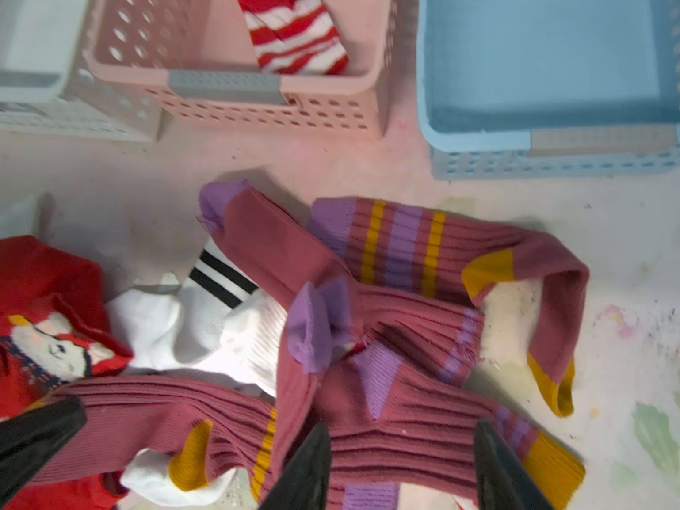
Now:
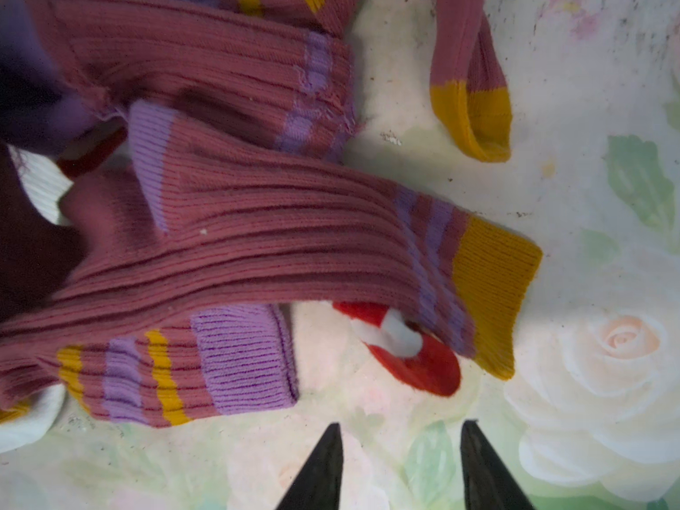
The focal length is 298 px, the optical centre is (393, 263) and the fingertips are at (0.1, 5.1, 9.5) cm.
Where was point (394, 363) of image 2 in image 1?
out of view
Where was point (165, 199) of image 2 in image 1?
[386, 405]
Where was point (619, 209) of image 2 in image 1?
[640, 452]
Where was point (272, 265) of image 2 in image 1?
[444, 467]
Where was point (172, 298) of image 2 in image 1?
[380, 467]
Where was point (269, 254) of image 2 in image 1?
[440, 458]
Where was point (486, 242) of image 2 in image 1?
[548, 453]
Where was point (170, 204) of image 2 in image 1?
[388, 409]
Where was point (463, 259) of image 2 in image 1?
[531, 460]
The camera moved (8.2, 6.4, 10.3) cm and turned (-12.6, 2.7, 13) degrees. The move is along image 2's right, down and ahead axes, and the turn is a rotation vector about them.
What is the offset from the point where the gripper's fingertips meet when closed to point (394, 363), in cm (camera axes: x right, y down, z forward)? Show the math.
Same point in image 1: out of view, so can't triangulate
Depth ≈ 10.9 cm
Right of the camera ≈ 0.0 cm
Down from the camera ≈ 3.4 cm
From the fingertips = (right, down, depth) − fingertips = (0.0, 3.4, 10.9) − (0.1, 5.1, 9.5) = (-0.1, -1.7, 1.4) cm
Would closing now pinch that exact spot? no
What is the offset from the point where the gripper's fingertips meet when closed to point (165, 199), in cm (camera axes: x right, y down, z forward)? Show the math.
Same point in image 1: (386, 405)
Lens distortion: small
With the camera's turn undone = (386, 405) rotated by (12.6, -2.7, -13) degrees = (396, 331)
Shift in x = 396 − 165 = 231 px
Pixels from centre = 396 − 393 = 3 px
Depth = (focal length × move right − pixels from centre × move ahead) ÷ shift = (298 × 8.2 − 3 × 10.3) ÷ 231 = (2443.6 − 30.9) ÷ 231 = 2412.7 ÷ 231 = 10.4 cm
Right of the camera = (x − centre x) × depth ÷ focal length = (165 − 393) × 10.4 ÷ 298 = -8.0 cm
Down from the camera = (y − centre y) × depth ÷ focal length = (199 − 263) × 10.4 ÷ 298 = -2.2 cm
From the fingertips = (right, down, depth) − fingertips = (-8.0, -2.2, 10.4) − (0.1, 5.1, 9.5) = (-8.1, -7.3, 0.9) cm
Would closing now pinch that exact spot? no
